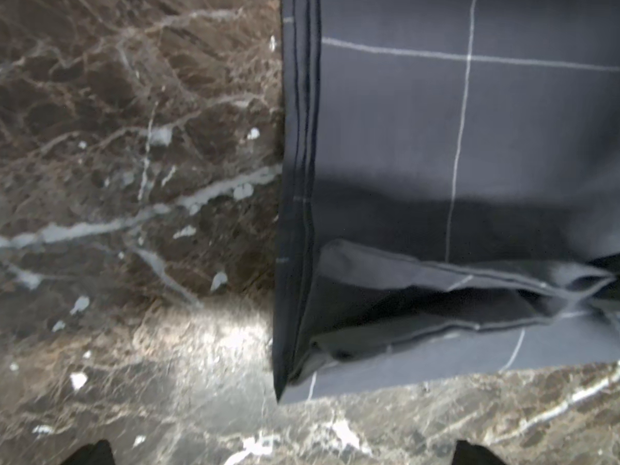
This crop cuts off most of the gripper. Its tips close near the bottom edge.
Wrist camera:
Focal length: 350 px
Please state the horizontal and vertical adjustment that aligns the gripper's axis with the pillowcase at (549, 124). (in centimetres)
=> Right: 10.9 centimetres, up: 7.2 centimetres.
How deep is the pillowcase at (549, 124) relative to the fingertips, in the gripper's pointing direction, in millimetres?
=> 92 millimetres.
